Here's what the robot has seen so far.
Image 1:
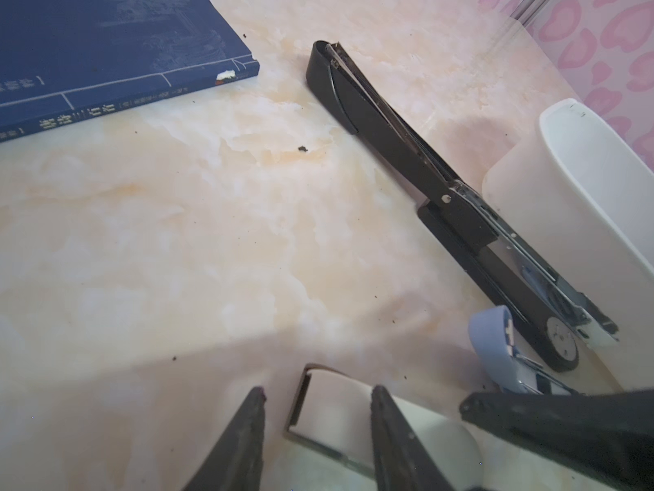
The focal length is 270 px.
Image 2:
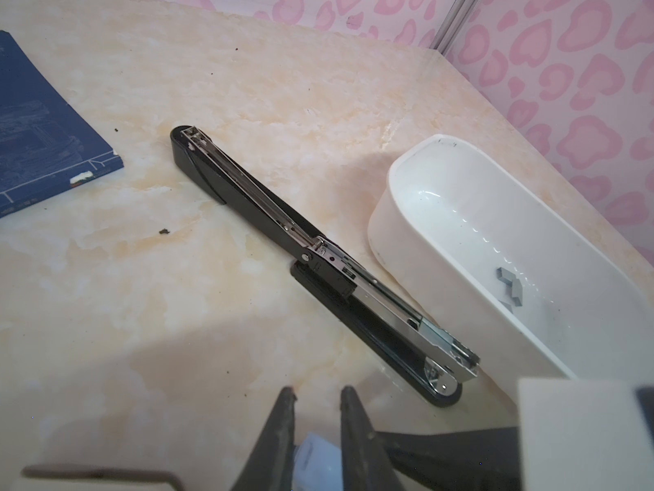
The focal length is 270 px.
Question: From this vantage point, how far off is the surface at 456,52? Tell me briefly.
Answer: 0.679 metres.

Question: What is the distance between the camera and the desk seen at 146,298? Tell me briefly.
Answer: It's about 0.169 metres away.

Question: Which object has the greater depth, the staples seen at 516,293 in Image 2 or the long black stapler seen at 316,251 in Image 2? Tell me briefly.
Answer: The staples, by depth.

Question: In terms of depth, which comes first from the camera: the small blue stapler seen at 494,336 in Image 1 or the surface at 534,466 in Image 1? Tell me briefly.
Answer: It looks like the small blue stapler seen at 494,336 in Image 1 is nearer.

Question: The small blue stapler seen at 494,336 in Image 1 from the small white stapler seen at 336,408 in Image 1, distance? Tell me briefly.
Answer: Just about 0.087 metres.

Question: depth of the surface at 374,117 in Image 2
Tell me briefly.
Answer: Roughly 0.389 metres from the viewpoint.

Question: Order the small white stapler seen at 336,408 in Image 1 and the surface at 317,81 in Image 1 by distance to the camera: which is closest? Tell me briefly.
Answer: The small white stapler seen at 336,408 in Image 1, by the look of it.

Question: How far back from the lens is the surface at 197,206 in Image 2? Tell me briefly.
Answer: Somewhere near 0.216 metres.

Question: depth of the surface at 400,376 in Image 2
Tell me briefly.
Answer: The surface at 400,376 in Image 2 sits about 0.204 metres away.

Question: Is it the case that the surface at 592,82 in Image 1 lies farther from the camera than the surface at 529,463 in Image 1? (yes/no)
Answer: yes

